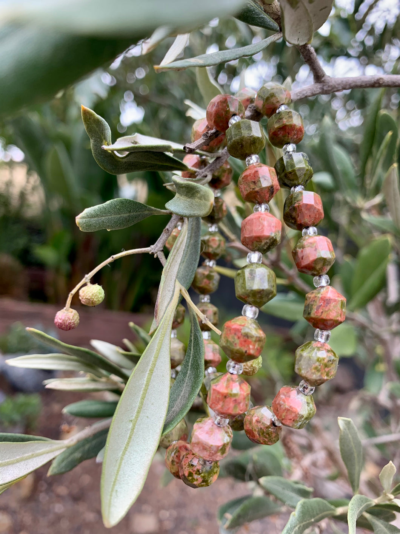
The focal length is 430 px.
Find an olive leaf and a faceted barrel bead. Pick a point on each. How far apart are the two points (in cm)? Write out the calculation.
Olive leaf: at (137, 423), depth: about 9.4 cm
Faceted barrel bead: at (316, 362), depth: about 10.1 cm
Gap in the image plane: about 4.2 cm
Depth gap = 10.1 - 9.4 = 0.7 cm
Total distance = sqrt(gap in the image plane^2 + depth gap^2) = sqrt(4.2^2 + 0.7^2) = 4.3 cm
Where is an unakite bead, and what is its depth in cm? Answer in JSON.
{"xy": [242, 339], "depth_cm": 10.0}
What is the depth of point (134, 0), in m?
0.062
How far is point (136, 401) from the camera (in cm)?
9.7
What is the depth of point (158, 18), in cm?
6.1
